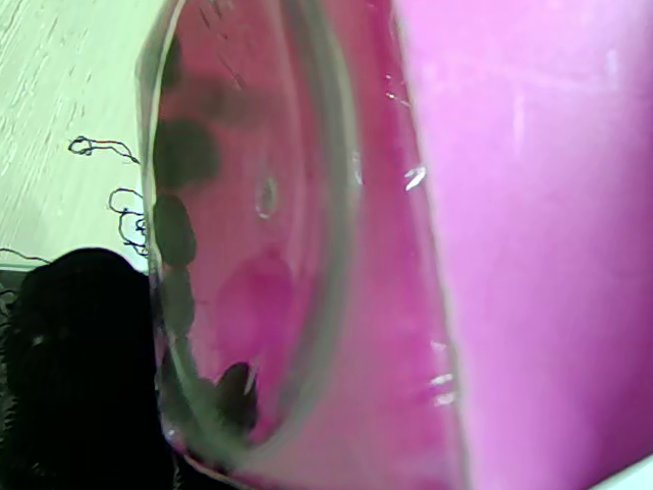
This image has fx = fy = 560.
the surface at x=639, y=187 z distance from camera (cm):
6.0
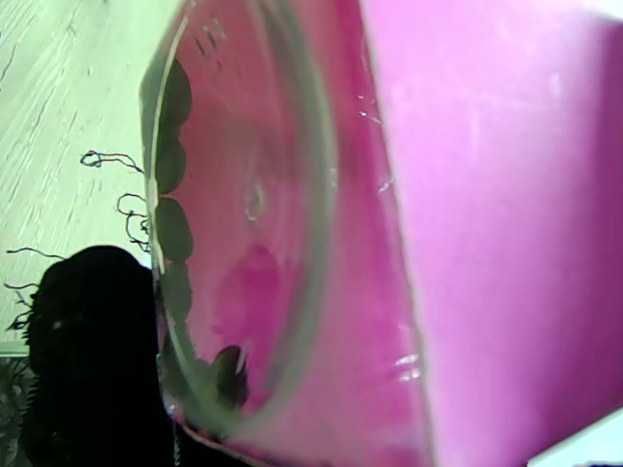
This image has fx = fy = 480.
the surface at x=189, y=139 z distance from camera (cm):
8.0
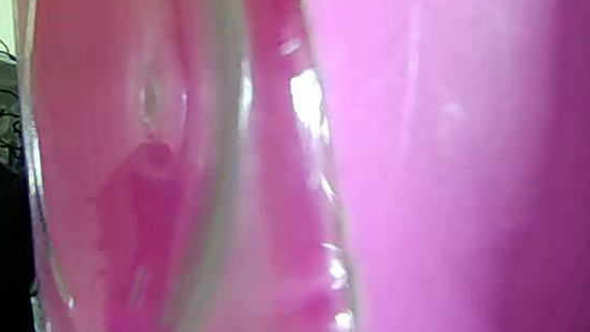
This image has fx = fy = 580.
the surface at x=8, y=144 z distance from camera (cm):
20.4
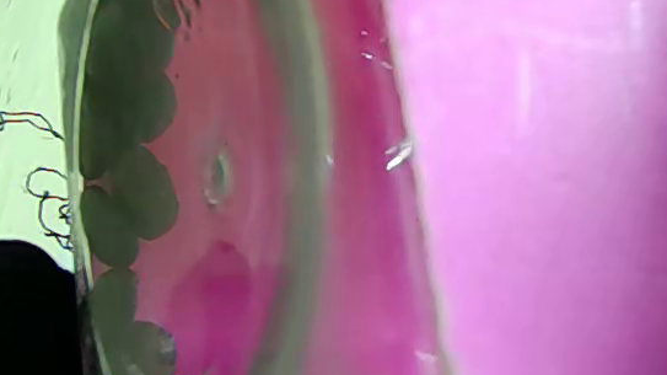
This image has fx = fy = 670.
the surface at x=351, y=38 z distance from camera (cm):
5.7
